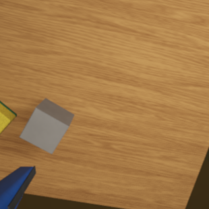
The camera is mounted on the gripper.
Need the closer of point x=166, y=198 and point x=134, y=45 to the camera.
point x=134, y=45
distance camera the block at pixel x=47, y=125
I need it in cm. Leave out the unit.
35.6
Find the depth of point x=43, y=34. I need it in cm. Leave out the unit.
37.3
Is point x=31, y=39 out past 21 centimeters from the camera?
Yes
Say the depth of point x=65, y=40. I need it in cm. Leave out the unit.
37.5
